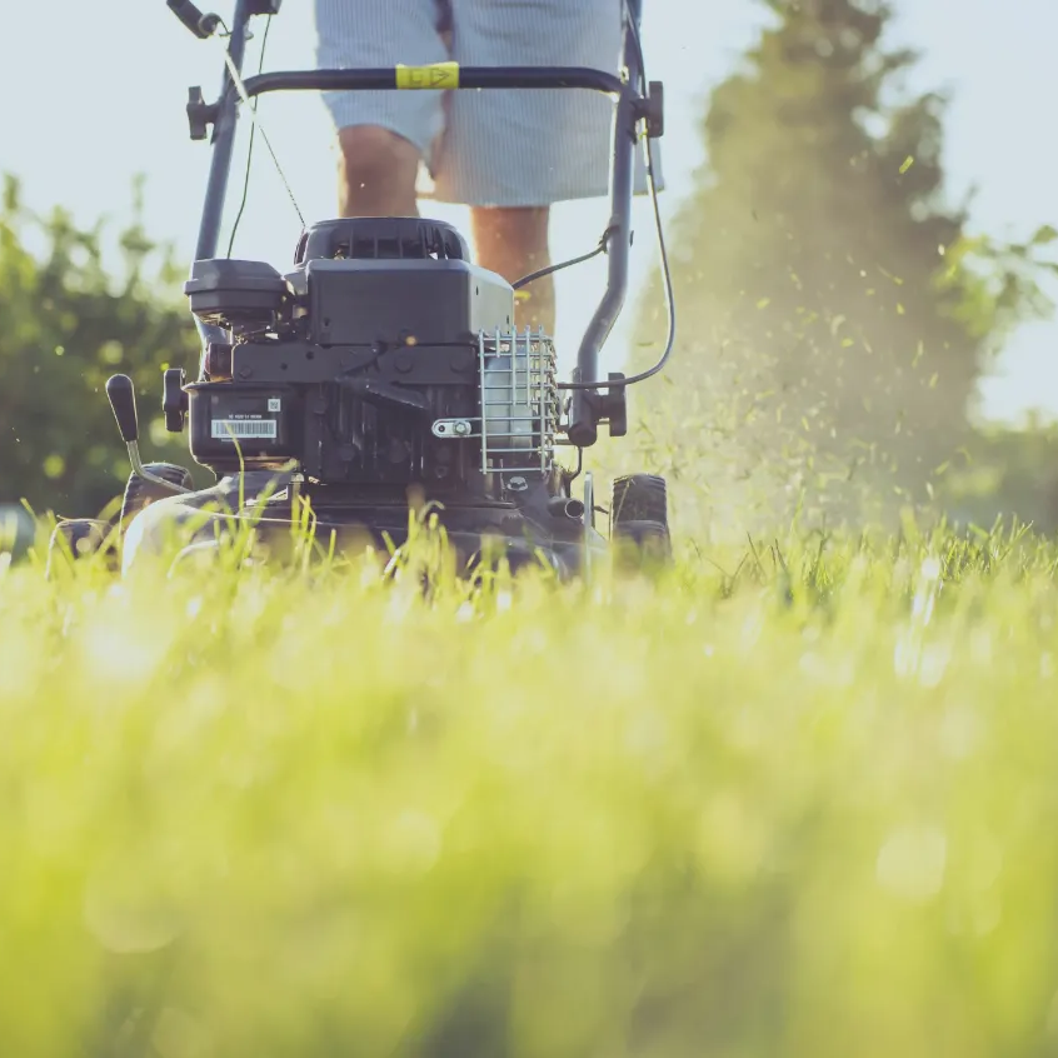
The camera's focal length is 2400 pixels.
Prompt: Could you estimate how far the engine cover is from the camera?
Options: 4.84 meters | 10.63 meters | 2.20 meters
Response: 2.20 meters

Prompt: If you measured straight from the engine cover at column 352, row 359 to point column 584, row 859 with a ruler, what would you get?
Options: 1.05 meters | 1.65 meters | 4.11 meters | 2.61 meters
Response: 1.05 meters

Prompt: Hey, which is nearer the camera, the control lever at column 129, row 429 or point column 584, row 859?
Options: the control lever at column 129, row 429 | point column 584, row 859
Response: point column 584, row 859

